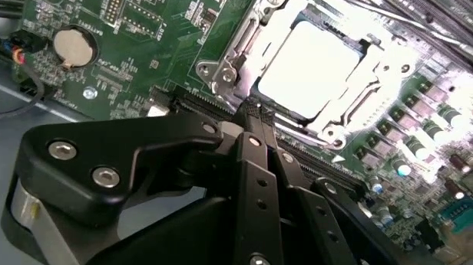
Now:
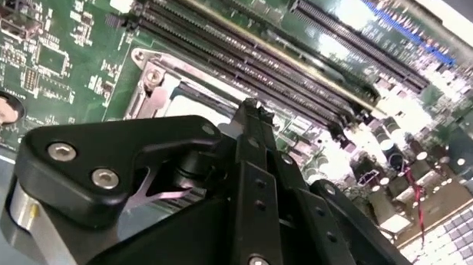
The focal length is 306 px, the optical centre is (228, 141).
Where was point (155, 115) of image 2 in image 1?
[265, 51]
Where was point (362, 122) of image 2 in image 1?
out of view
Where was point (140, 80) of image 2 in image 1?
[254, 3]
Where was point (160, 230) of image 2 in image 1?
on the gripper
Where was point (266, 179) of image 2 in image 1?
on the gripper
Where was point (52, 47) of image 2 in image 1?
out of view
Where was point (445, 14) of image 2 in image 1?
out of view
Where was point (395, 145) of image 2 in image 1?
out of view
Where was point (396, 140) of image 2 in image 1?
out of view
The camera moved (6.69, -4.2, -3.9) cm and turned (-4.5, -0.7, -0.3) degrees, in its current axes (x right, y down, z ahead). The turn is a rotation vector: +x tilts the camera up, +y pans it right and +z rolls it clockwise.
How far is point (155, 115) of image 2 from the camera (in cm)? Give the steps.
Same point in image 1: (265, 51)
Lens distortion: small
Without the rotation = (265, 51) rotated by (4.5, 0.7, 0.3) degrees = (270, 24)
Shift in x = 270 - 155 = 115 px
Pixels from centre = 270 - 228 = 42 px
Depth = (focal length * move right - pixels from centre * move ahead) / shift = (306 * 6.69 - 42 * (-3.9)) / 115 = (2047.14 - (-163.8)) / 115 = 2210.94 / 115 = 19.2 cm
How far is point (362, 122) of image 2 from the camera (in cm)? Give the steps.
Same point in image 1: out of view, so can't triangulate
Depth by eye ≈ 17.6 cm
